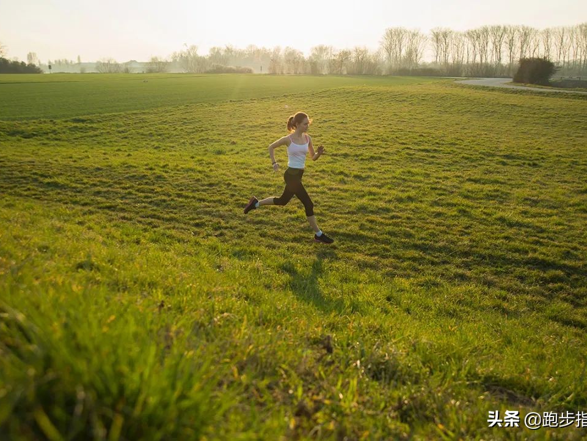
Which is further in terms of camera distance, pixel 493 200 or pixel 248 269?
pixel 493 200

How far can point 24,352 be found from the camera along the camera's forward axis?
5.73 ft

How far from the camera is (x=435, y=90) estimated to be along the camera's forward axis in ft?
141

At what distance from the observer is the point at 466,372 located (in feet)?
11.7

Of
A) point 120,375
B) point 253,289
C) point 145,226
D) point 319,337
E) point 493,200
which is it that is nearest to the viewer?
point 120,375

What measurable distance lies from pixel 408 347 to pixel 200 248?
17.0ft

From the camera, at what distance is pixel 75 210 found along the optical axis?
1040 cm

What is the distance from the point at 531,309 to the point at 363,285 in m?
2.65

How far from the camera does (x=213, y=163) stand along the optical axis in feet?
52.8

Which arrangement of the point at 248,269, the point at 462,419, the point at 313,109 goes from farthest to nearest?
the point at 313,109
the point at 248,269
the point at 462,419

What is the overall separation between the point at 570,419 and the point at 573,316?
3.97 m

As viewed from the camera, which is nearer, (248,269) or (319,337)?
(319,337)

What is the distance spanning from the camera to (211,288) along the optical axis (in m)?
4.91

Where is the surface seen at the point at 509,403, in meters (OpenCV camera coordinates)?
(1.77, 1.50, 3.37)

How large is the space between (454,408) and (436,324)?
9.27 feet

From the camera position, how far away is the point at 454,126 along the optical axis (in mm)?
24303

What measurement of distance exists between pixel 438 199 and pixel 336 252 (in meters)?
4.82

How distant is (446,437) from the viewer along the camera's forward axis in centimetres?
247

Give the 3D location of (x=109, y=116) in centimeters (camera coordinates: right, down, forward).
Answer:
(-1291, -729, 2870)

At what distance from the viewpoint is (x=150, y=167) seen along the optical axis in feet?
49.0

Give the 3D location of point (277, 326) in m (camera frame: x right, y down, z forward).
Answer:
(-0.15, 1.00, 3.85)

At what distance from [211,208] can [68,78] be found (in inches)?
3187

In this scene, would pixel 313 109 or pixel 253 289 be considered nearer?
pixel 253 289
